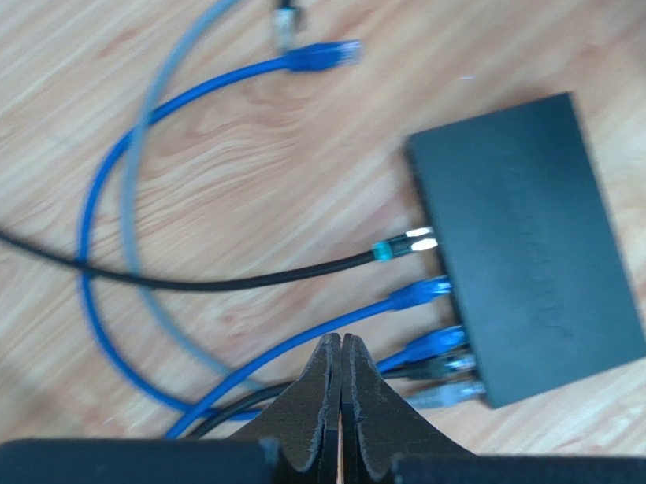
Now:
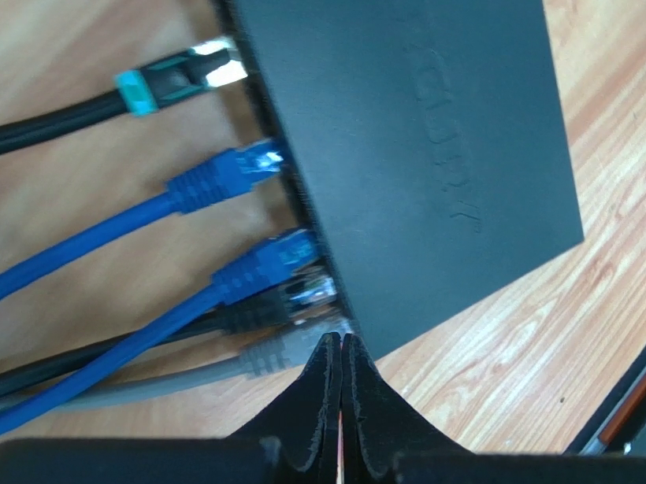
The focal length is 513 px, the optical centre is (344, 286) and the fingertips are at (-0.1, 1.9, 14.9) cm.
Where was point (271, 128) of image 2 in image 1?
[445, 271]
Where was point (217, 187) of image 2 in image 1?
[412, 299]
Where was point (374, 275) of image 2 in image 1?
[497, 356]
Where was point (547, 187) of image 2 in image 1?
[618, 316]
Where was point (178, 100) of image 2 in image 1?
[399, 255]
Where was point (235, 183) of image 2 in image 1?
[422, 297]
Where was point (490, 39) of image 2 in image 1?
[573, 231]
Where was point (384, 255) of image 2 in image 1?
[504, 345]
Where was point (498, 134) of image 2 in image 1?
[579, 282]
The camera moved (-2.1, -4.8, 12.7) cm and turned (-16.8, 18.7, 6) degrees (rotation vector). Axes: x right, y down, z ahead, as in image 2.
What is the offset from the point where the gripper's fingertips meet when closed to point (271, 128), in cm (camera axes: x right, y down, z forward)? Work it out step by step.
In image 1: (445, 271)
Lens distortion: small
With the camera's turn undone = (445, 271) rotated by (16.8, -18.7, -6) degrees = (265, 112)
Shift in y = 112 - 128 = -16 px
Pixels from centre = 112 - 286 = -174 px
Depth = (focal length * move down - pixels from centre * move ahead) / shift = (513 * (-4.8) - (-174) * 12.7) / (-16) = (-2462.4 - (-2209.8)) / (-16) = -252.6 / (-16) = 15.8 cm
Right of the camera = (x - centre x) * depth / focal length = (271 - 344) * 15.8 / 513 = -2.2 cm
Down from the camera = (y - centre y) * depth / focal length = (128 - 286) * 15.8 / 513 = -4.9 cm
Offset = (right, down, depth) - fingertips = (-2.2, -4.9, 15.8) - (-0.1, 1.9, 14.9) = (-2.1, -6.8, 0.9) cm
Would closing now pinch that exact spot? no
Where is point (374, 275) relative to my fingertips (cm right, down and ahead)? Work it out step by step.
In image 1: (497, 356)
Lens distortion: small
With the camera's turn undone = (497, 356) rotated by (16.8, -18.7, -6) degrees = (323, 196)
Shift in y = 196 - 275 = -79 px
Pixels from centre = 196 - 286 = -90 px
Depth = (focal length * move down - pixels from centre * move ahead) / shift = (513 * (-4.8) - (-90) * 12.7) / (-79) = (-2462.4 - (-1143)) / (-79) = -1319.4 / (-79) = 16.7 cm
Right of the camera = (x - centre x) * depth / focal length = (374 - 344) * 16.7 / 513 = 1.0 cm
Down from the camera = (y - centre y) * depth / focal length = (275 - 286) * 16.7 / 513 = -0.4 cm
Offset = (right, down, depth) - fingertips = (1.0, -0.4, 16.7) - (-0.1, 1.9, 14.9) = (1.1, -2.3, 1.8) cm
Would closing now pinch that exact spot? no
